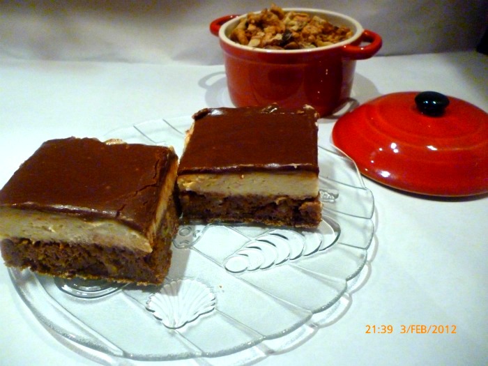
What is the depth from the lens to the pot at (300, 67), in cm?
29.8
